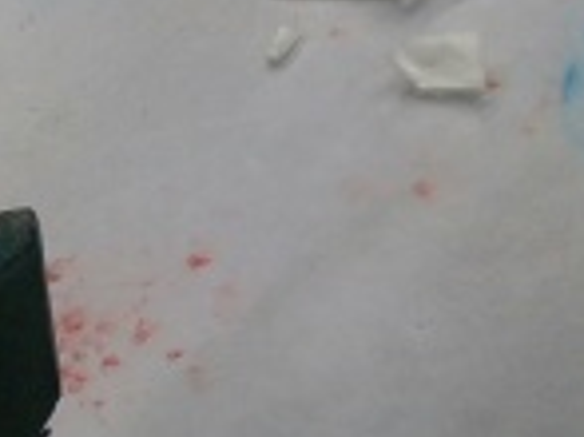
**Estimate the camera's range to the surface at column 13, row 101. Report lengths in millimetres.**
about 223 mm

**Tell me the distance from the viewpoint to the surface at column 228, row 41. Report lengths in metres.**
about 0.212 m

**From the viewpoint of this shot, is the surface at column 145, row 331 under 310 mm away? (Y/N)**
Y

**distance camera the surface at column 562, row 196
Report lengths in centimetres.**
about 15.6 cm

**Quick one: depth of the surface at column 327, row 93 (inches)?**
about 7.5 in

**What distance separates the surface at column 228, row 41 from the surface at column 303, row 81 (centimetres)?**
about 2.7 cm

